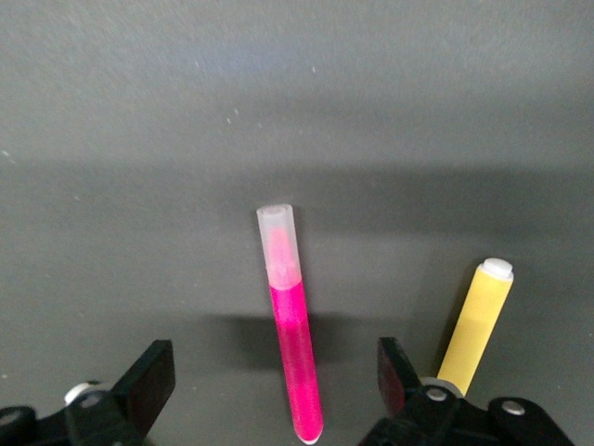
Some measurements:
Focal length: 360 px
Up or down, and how much, to bring the fingers in line with the pink marker at (275, 218) in the wrist camera picture?
[A] down: 66 mm [B] up: 66 mm
B
Up or down, and how much, to bring the fingers in line with the yellow marker at (494, 276) in the wrist camera picture?
[A] down: 40 mm [B] up: 40 mm
B
To grab the yellow marker at (494, 276), do I steer left or right?
[A] right [B] left
A
